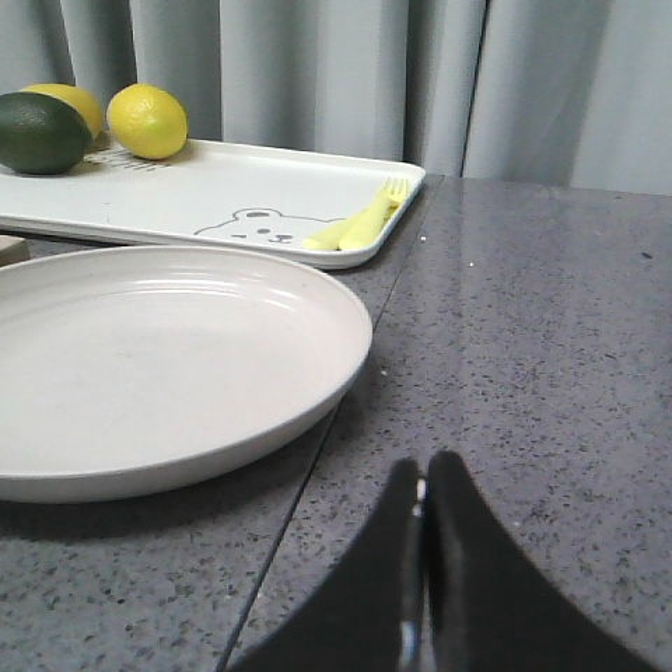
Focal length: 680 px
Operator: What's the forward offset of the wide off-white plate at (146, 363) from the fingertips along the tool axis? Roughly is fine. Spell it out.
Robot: one hundred eighty-five millimetres
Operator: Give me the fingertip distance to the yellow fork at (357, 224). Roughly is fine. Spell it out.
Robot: three hundred eighty millimetres
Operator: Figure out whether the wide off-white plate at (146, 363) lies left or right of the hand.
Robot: left
